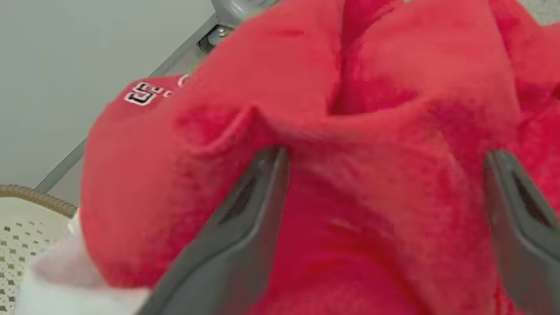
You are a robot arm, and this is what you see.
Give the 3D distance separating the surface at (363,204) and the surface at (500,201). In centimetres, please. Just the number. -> 2.6
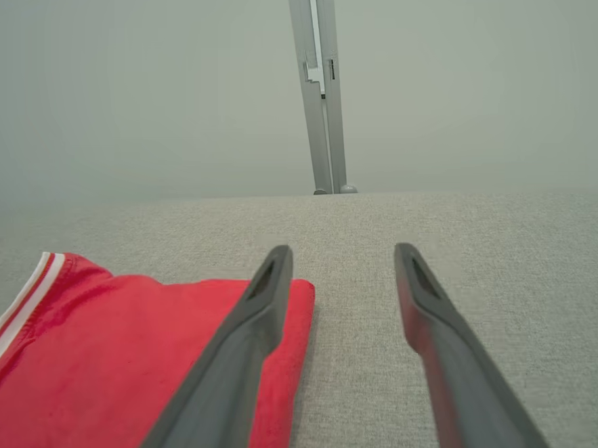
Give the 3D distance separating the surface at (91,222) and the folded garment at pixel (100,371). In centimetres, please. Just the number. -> 31.4
